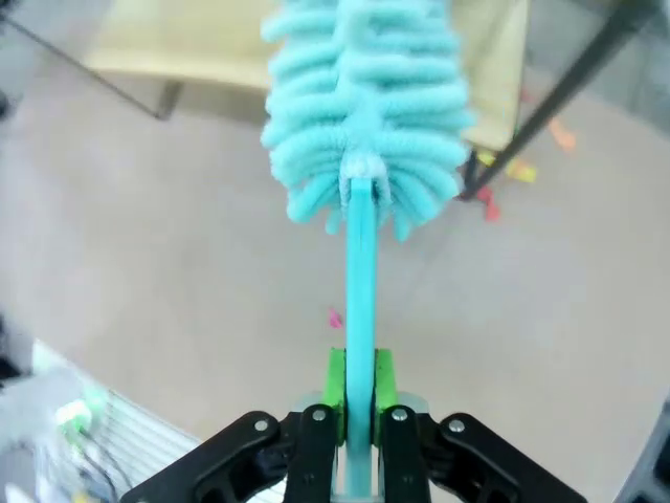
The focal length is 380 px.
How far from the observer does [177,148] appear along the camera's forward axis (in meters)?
0.478

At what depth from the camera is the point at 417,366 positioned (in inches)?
15.58

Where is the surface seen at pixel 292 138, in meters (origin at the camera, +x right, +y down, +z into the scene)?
(-0.011, -0.041, 0.121)

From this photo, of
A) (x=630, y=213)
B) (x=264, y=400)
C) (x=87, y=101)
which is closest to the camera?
(x=630, y=213)

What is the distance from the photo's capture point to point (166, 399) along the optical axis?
48.2 cm

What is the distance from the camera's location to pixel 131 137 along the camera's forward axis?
50.1 cm

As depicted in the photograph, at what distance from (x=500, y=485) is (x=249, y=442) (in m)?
0.064

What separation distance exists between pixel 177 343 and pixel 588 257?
1.683ft

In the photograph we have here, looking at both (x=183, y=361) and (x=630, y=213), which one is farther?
(x=183, y=361)

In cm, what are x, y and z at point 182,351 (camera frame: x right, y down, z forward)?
(-19.1, 11.7, 47.5)

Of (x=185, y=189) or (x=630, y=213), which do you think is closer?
(x=630, y=213)

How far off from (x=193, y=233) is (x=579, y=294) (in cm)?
46.5

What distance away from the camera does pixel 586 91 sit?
1.129ft

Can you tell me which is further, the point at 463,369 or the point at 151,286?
the point at 151,286

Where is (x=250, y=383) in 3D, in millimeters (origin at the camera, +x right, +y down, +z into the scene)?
(-93, 147, 448)

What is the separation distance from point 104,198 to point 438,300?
19.50 inches

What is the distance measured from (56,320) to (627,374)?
84.2 cm

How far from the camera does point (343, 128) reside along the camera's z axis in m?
0.117

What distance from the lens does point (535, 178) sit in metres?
0.363

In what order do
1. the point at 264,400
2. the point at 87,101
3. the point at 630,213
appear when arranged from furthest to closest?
the point at 87,101, the point at 264,400, the point at 630,213

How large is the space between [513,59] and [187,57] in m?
0.267

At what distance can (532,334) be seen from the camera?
1.190 feet

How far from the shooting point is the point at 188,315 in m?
0.472
